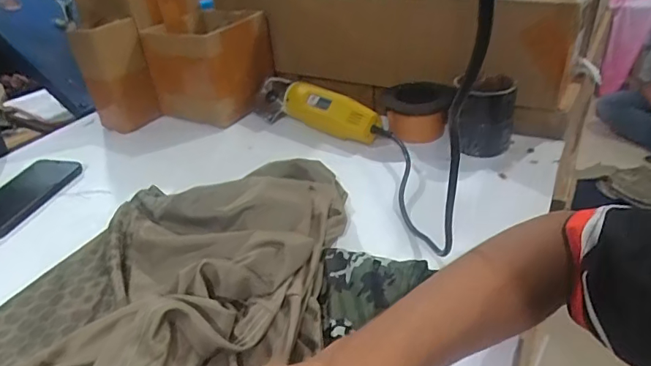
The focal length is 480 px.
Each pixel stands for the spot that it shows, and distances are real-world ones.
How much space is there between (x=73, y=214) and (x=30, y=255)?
0.070 meters

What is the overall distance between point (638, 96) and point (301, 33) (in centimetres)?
196.4

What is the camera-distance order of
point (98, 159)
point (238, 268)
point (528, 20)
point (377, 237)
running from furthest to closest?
point (98, 159)
point (528, 20)
point (377, 237)
point (238, 268)

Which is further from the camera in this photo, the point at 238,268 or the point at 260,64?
the point at 260,64

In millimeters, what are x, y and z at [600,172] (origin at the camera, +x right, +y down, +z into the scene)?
(1065, -41, 1863)

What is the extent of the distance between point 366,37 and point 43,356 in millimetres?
651

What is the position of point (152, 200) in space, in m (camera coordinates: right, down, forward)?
(-0.203, 0.020, 0.563)

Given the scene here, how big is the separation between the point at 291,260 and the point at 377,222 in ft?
0.520

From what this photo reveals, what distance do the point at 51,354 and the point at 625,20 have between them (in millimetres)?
2459

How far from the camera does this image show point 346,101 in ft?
2.395

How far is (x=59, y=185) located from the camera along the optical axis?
2.330 feet

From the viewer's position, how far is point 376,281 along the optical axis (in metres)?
0.451

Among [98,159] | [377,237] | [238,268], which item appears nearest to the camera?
[238,268]

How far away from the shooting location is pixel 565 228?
0.374m

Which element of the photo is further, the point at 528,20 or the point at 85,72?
the point at 85,72

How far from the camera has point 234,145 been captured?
0.779 metres

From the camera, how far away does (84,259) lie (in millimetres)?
517

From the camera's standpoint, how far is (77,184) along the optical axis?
0.724 metres

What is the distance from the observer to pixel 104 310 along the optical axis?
448mm

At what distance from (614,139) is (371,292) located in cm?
202.6

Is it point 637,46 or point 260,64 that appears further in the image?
point 637,46

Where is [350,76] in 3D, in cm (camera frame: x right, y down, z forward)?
(5.3, -22.2, 100.1)

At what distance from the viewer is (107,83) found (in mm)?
785
